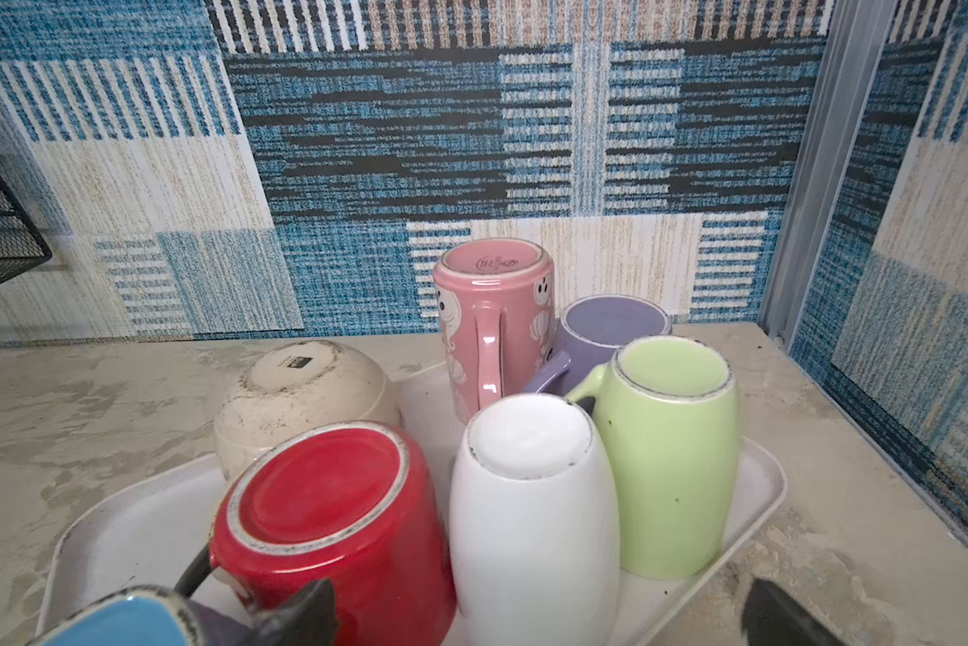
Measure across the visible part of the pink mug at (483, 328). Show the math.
True size ≈ 7.8 cm
Edge pixels: (443, 335), (553, 317)
Apparent size = √((553 - 443)² + (335 - 317)²) = 111 px
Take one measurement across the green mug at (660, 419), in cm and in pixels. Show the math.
True size ≈ 12.0 cm
Edge pixels: (635, 339), (707, 563)
Apparent size = √((707 - 635)² + (563 - 339)²) = 235 px
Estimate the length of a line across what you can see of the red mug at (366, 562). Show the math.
True size ≈ 11.5 cm
Edge pixels: (266, 453), (440, 643)
Apparent size = √((440 - 266)² + (643 - 453)²) = 258 px
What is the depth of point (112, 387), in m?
0.395
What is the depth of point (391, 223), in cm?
45.8
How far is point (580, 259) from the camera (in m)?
0.481
